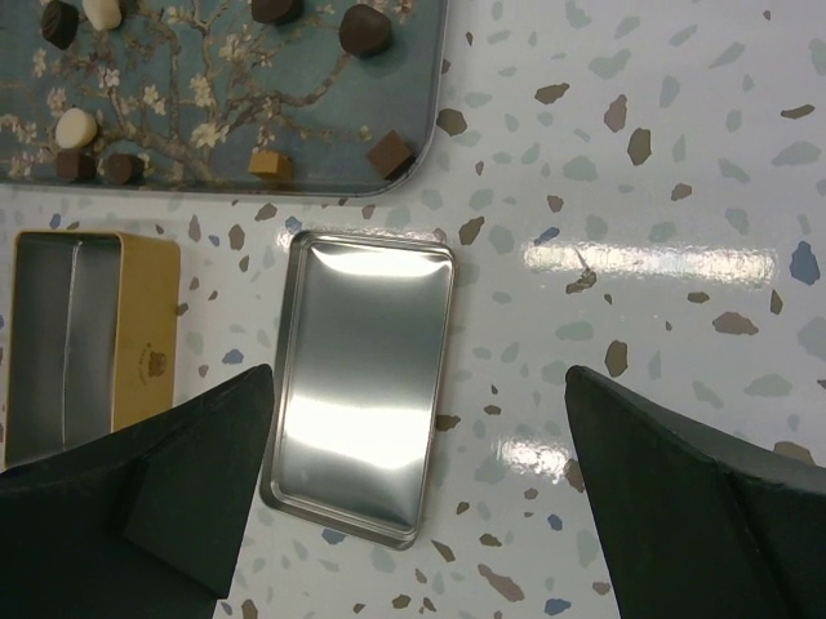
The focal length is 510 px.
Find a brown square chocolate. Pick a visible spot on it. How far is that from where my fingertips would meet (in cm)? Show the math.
Where the fingertips would meet: pixel (418, 378), depth: about 14.9 cm
Brown square chocolate: pixel (391, 157), depth: about 30.8 cm
Ahead = object depth - fingertip depth = 30.8 - 14.9 = 15.9 cm
Right of the fingertips: about -1.8 cm
Down from the fingertips: about -11.5 cm
Total distance = sqrt(ahead^2 + right^2 + down^2) = sqrt(15.9^2 + (-1.8)^2 + (-11.5)^2) = 19.7 cm
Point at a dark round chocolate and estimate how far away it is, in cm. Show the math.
Pixel: (365, 31)
Opposite edges: (341, 22), (390, 42)
Apparent span = sqrt((390 - 341)^2 + (42 - 22)^2) = 53 px
Actual span: about 3.3 cm
Depth = focal length * actual span / apparent span = 510 * 3.3 / 53 = 31.8 cm
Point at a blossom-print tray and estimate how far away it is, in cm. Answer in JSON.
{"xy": [194, 87], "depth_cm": 37.9}
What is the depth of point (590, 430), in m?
0.128
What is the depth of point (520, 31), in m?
0.303
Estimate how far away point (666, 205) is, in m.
0.276
